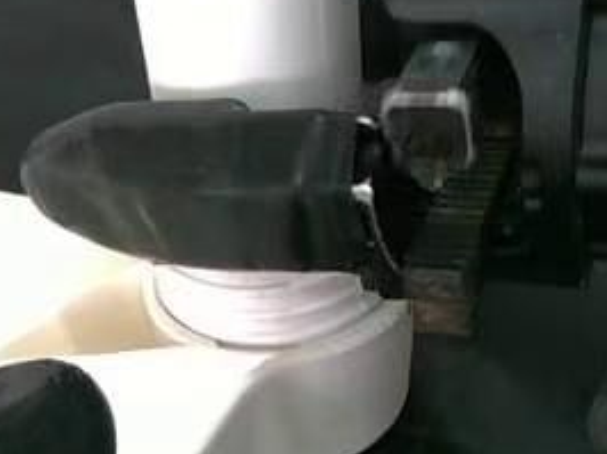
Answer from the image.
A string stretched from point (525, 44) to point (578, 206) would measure 0.024 meters.
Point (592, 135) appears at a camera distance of 0.126 meters.
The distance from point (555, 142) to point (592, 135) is 0.005 meters.
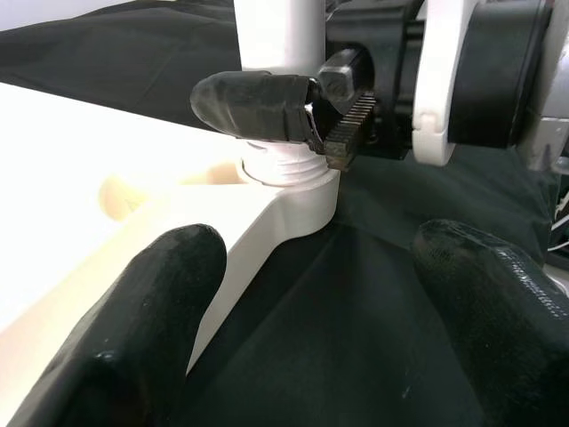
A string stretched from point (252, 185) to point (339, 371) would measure 0.101 meters.
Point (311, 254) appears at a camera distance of 0.208 meters.
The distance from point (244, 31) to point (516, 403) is 0.151 meters.
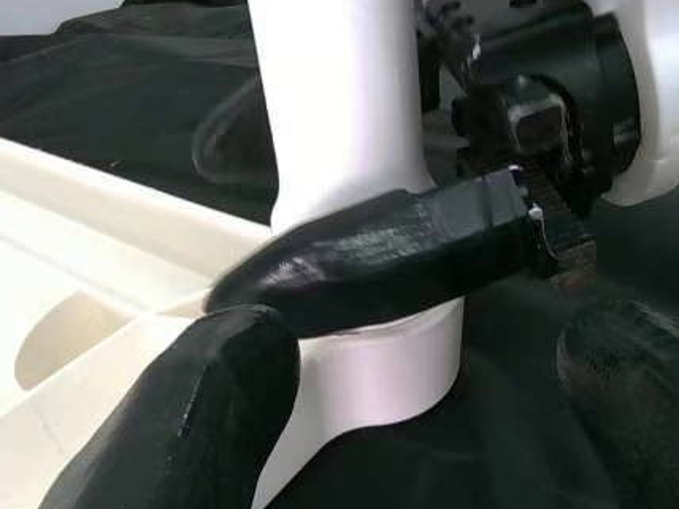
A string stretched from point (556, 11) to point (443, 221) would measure 0.050 meters.
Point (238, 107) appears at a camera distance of 0.189 meters.
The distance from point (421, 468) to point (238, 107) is 0.119 meters.
